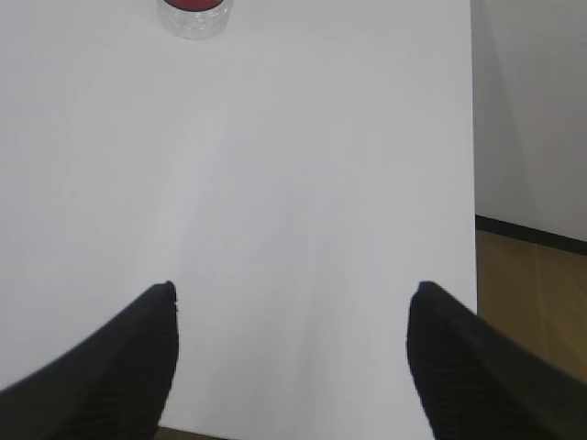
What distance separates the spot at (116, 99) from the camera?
37.7 cm
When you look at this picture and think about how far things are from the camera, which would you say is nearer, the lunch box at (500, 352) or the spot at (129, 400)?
The camera can't see the lunch box from here.
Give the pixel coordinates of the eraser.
The camera can't see the eraser from here.
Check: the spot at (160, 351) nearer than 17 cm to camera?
Yes
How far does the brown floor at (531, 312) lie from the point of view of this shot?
130.0 cm
